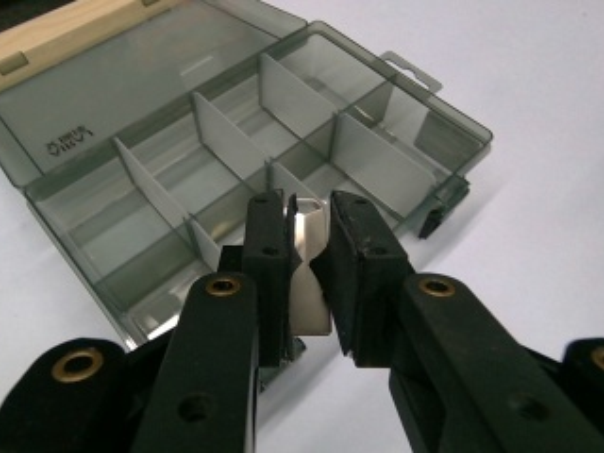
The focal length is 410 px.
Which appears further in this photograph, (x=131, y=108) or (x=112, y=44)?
(x=112, y=44)

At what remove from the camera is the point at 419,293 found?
0.240 ft

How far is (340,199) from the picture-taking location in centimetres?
9.9

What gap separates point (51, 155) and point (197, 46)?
0.130m

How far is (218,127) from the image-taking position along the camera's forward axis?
21.8 centimetres

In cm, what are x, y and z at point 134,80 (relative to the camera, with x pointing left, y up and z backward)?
(11.2, 9.8, -26.8)

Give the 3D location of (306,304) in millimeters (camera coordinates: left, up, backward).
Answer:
(-1, -18, -93)

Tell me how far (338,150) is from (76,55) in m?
0.197

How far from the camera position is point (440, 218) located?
0.205 metres

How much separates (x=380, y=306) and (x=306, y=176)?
0.167m

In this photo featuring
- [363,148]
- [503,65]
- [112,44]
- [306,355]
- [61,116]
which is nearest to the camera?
[306,355]

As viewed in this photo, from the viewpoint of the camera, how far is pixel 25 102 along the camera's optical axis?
0.246 m

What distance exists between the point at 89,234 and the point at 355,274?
18.1cm

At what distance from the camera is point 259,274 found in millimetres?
79

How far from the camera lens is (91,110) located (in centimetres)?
25.0

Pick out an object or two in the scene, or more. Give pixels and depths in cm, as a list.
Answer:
- box (97, 104): 25.3 cm
- small white divider plate (310, 284): 9.5 cm

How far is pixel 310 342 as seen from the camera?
195 mm

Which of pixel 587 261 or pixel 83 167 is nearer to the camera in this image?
pixel 83 167
